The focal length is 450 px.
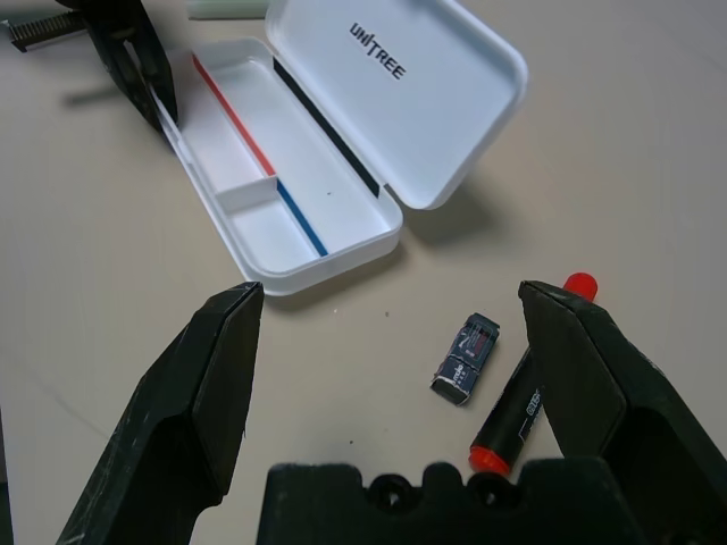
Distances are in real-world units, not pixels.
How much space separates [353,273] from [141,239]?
11.7 centimetres

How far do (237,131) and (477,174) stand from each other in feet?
0.524

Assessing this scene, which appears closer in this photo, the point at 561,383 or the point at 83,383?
the point at 561,383

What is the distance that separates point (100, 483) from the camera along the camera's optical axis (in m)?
0.066

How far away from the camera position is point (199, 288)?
22.9 cm

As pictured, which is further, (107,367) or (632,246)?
(632,246)

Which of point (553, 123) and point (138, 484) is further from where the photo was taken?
point (553, 123)

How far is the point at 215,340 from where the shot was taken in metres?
0.093

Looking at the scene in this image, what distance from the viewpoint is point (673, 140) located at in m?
0.340

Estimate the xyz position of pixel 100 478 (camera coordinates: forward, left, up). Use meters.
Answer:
(0.067, 0.039, -0.032)

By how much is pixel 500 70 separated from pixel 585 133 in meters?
0.174

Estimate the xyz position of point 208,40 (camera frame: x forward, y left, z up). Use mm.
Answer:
(349, 117, 182)

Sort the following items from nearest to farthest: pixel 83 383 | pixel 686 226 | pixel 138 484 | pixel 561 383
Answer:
1. pixel 138 484
2. pixel 561 383
3. pixel 83 383
4. pixel 686 226

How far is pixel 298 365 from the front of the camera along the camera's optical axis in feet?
0.701

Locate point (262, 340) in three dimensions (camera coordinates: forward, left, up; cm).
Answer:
(21.9, 4.6, -3.3)

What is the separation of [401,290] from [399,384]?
0.173 ft

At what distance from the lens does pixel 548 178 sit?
0.990 feet

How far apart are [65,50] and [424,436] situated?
0.358 metres

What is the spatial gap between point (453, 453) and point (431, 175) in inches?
5.19

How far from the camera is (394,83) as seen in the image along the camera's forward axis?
0.231 meters

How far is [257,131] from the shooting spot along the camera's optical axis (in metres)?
0.291

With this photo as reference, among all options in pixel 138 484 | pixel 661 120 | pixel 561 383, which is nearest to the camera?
pixel 138 484

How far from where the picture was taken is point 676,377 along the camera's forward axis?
229 millimetres
